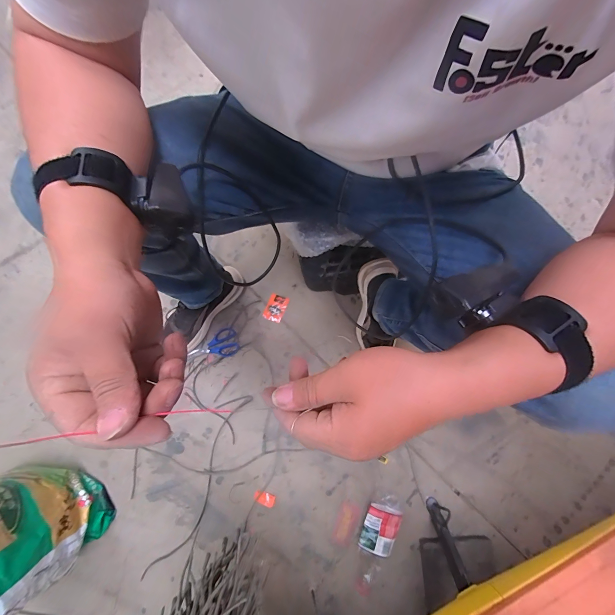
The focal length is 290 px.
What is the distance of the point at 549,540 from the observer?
665mm

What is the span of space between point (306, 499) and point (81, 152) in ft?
2.466

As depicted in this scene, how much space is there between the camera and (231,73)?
0.237 metres

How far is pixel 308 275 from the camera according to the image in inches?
27.92

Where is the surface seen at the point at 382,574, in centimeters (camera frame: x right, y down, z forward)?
(16.8, 60.1, 65.8)

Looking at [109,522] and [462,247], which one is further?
[109,522]

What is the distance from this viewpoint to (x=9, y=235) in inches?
32.42

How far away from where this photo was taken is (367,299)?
687mm

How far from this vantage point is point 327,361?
756 millimetres

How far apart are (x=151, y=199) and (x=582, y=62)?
288 millimetres

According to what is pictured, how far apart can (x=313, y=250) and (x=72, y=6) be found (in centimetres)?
40.1

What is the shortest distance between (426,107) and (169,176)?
0.216 metres

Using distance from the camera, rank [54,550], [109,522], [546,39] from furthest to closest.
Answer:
1. [109,522]
2. [54,550]
3. [546,39]

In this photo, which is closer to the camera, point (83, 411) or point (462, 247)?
point (83, 411)

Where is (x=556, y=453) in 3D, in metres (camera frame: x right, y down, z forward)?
(0.608, 0.356, 0.714)

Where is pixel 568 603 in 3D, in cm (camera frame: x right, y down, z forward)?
(39.1, 44.3, 43.7)

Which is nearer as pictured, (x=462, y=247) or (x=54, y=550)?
(x=462, y=247)

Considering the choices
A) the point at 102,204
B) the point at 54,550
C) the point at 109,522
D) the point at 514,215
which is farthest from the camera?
the point at 109,522

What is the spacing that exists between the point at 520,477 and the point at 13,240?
4.823 feet

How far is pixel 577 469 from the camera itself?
703 mm

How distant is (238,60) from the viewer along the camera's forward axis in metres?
0.226

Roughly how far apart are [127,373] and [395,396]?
0.156 meters

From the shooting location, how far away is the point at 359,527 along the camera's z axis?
673mm
